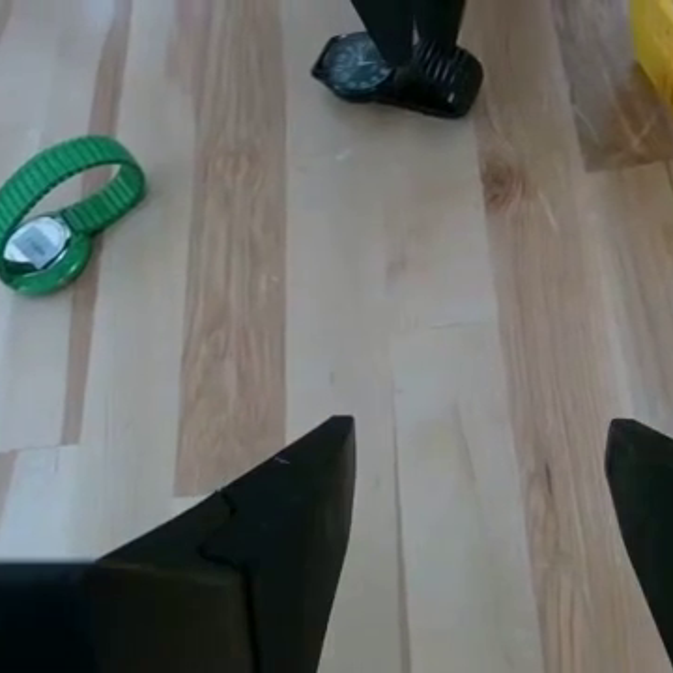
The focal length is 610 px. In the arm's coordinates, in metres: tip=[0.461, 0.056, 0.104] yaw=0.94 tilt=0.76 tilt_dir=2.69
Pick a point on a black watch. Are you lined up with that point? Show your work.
Black watch: at (430, 86)
Where the gripper would land, going straight down: (507, 510)
Error right in the picture ≈ -0.023 m
Error up in the picture ≈ 0.175 m
Picture right, in the arm's axes = (cos(yaw), sin(yaw)) = (cos(0.94), sin(0.94)) = (0.590, 0.808)
Picture up, in the arm's axes = (-sin(yaw), cos(yaw)) = (-0.808, 0.590)
Move = error right * picture right + error up * picture up = -0.023 * (0.590, 0.808) + 0.175 * (-0.808, 0.590) = (-0.155, 0.085) m
Goal = tip + move = (0.461, 0.056) + (-0.155, 0.085) = (0.306, 0.141) m
Length of the move = sqrt((-0.155)^2 + 0.085^2) = 0.177 m
Lined up (within 0.02 m)? 0.177 >= 0.02, so no
